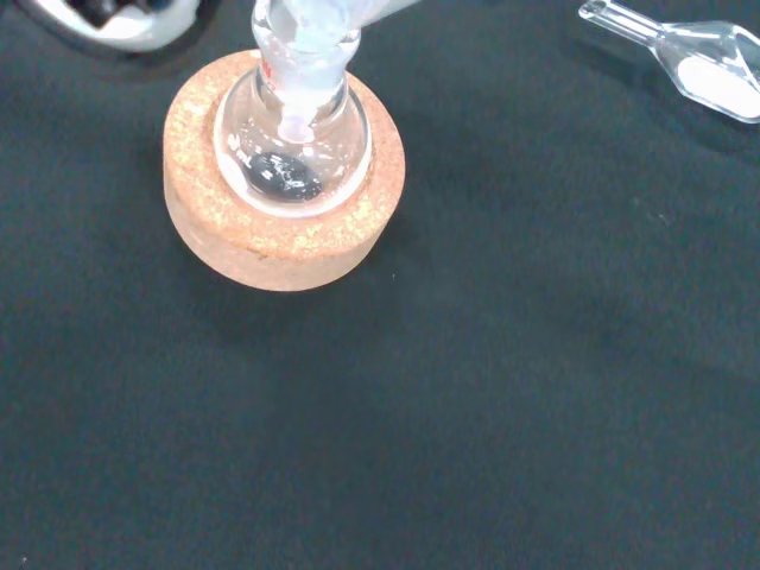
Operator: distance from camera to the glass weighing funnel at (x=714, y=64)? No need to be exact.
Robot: 34 cm
